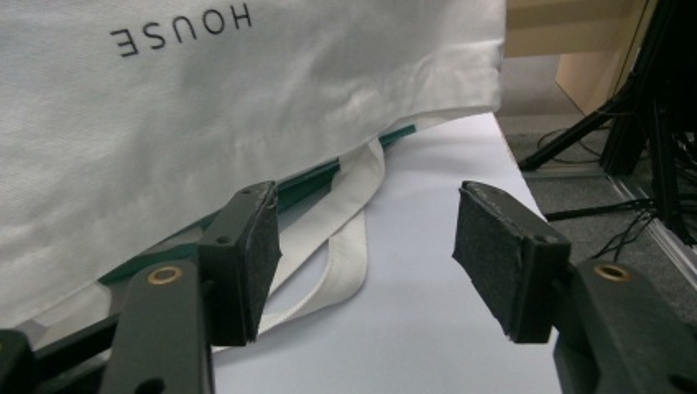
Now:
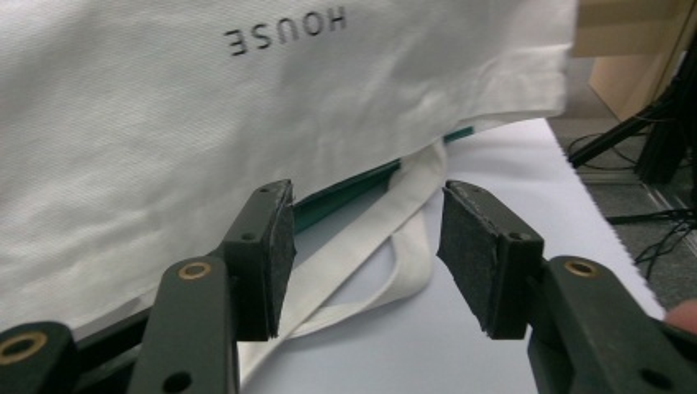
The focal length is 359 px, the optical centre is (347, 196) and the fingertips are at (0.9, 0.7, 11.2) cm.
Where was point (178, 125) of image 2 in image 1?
[63, 132]
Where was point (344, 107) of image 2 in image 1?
[261, 108]
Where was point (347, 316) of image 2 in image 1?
[273, 325]
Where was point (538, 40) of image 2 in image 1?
[471, 36]
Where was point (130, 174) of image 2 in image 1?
[6, 187]
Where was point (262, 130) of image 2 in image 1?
[165, 135]
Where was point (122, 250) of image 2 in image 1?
[5, 269]
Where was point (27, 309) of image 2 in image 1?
out of view
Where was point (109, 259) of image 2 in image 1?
out of view
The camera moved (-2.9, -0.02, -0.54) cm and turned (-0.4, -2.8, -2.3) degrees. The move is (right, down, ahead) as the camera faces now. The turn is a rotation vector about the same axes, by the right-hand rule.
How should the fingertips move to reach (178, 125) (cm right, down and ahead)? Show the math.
Same point in image 1: (63, 132)
Lens distortion: small
Without the rotation = (63, 132) rotated by (0.4, 2.8, 2.3) degrees = (93, 121)
Disparity in x = 93 − 178 = -85 px
Pixels from centre = 93 − 347 = -254 px
Depth = (focal length × move right − pixels from centre × move ahead) / disparity = (359 × (-2.9) − (-254) × (-0.54)) / (-85) = (-1041.1 − 137.16) / (-85) = -1178.26 / (-85) = 13.9 cm
Right of the camera = (x − centre x) × depth / focal length = (178 − 347) × 13.9 / 359 = -6.5 cm
Down from the camera = (y − centre y) × depth / focal length = (125 − 196) × 13.9 / 359 = -2.7 cm
From the fingertips = (right, down, depth) − fingertips = (-6.5, -2.7, 13.9) − (0.9, 0.7, 11.2) = (-7.4, -3.4, 2.7) cm
Between the fingers? no
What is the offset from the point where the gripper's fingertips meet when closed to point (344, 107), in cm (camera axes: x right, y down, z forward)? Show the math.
Same point in image 1: (261, 108)
Lens distortion: small
Without the rotation = (261, 108) rotated by (0.4, 2.8, 2.3) degrees = (283, 103)
Disparity in x = 283 − 344 = -61 px
Pixels from centre = 283 − 347 = -64 px
Depth = (focal length × move right − pixels from centre × move ahead) / disparity = (359 × (-2.9) − (-64) × (-0.54)) / (-61) = (-1041.1 − 34.56) / (-61) = -1075.66 / (-61) = 17.6 cm
Right of the camera = (x − centre x) × depth / focal length = (344 − 347) × 17.6 / 359 = -0.1 cm
Down from the camera = (y − centre y) × depth / focal length = (107 − 196) × 17.6 / 359 = -4.4 cm
From the fingertips = (right, down, depth) − fingertips = (-0.1, -4.4, 17.6) − (0.9, 0.7, 11.2) = (-1.0, -5.1, 6.4) cm
Between the fingers? no
